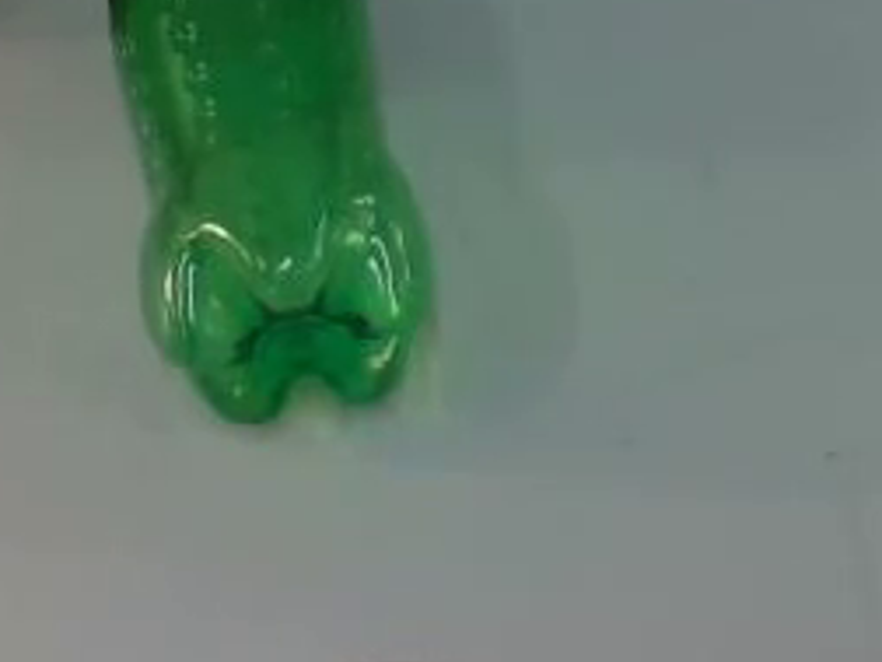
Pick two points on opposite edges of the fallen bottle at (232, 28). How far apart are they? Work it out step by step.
Real span: about 6.0 cm
Endpoints: (113, 45), (366, 11)
Span in pixels = sqrt((366 - 113)^2 + (45 - 11)^2) = 255 px
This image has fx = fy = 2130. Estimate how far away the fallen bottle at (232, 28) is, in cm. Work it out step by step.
Depth = focal length * real span / span in pixels = 2130 * 6.0 / 255 = 50.1 cm
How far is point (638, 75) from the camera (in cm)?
54.2
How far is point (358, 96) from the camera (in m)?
0.483
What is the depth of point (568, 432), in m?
0.473
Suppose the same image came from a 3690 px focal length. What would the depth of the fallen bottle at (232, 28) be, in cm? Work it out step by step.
Depth = focal length * real span / span in pixels = 3690 * 6.0 / 255 = 86.8 cm
